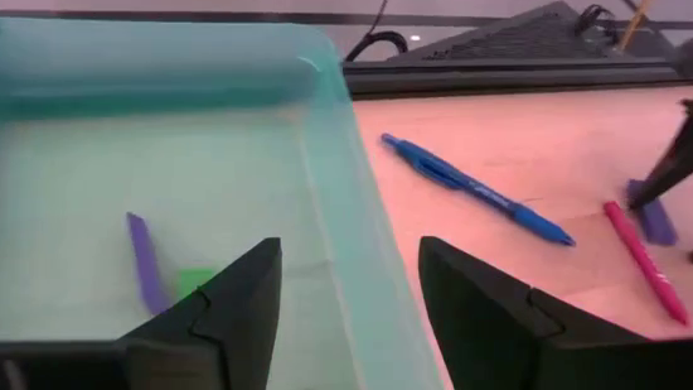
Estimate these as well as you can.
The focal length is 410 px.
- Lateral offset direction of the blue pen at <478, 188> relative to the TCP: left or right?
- The lateral correction needed for the blue pen at <478, 188> is to the right.
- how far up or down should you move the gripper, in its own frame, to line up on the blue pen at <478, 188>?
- The gripper's vertical error to the blue pen at <478, 188>, expressed in its own frame, is 0.037m down.
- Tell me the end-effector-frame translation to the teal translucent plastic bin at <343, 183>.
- The hand-frame displacement from the fingertips to the teal translucent plastic bin at <343, 183> is 0.007m to the right, 0.029m down and 0.145m forward.
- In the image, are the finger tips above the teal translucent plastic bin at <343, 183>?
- No.
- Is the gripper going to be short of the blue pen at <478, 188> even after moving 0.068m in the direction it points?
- yes
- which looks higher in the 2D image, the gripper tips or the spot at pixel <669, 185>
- The spot at pixel <669, 185> is higher in the 2D image.
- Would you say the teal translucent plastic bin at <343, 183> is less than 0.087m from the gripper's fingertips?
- no
